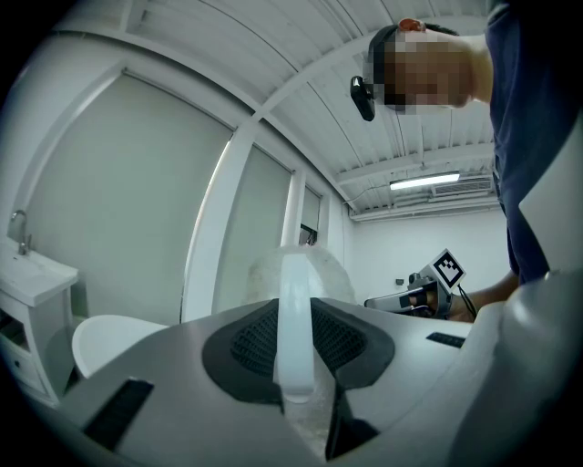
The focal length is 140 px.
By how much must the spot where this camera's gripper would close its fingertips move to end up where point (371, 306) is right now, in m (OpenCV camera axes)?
(0.139, 0.080, 0.112)

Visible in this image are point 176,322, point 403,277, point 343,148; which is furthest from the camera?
point 403,277

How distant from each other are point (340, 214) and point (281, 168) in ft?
5.09

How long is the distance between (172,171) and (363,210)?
149.93 inches

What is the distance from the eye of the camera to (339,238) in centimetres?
259.2

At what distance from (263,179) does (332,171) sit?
1.31m

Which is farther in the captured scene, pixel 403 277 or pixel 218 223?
pixel 403 277

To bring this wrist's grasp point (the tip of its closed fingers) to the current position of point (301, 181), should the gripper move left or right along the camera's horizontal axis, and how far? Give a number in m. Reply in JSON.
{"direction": "right", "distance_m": 0.119}

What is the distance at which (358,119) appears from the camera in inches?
49.62

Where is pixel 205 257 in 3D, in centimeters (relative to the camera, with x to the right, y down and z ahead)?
(-65.2, 17.1, 92.5)

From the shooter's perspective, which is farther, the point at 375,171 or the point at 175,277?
the point at 375,171

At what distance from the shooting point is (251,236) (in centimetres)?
139.8

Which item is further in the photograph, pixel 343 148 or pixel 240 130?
pixel 343 148

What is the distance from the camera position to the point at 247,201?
137.5cm

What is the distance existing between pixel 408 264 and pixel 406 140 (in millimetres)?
2434

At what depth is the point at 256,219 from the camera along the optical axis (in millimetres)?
1450

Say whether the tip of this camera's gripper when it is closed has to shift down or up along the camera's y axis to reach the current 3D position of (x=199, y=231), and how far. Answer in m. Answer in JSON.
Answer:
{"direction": "up", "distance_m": 0.080}

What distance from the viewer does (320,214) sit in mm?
2445

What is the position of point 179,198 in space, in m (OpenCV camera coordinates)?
(-0.884, -0.286, 0.888)

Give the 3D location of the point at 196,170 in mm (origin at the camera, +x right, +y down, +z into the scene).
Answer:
(-824, -554, 977)

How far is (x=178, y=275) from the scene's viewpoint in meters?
0.86

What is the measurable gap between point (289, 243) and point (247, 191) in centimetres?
75.7

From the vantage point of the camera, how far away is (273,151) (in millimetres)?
1594

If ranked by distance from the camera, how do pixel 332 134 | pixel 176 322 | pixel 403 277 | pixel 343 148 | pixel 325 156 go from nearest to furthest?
pixel 176 322 < pixel 332 134 < pixel 343 148 < pixel 325 156 < pixel 403 277

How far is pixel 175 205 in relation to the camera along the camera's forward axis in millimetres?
864

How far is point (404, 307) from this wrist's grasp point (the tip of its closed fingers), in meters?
0.22

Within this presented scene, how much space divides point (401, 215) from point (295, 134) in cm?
285.3
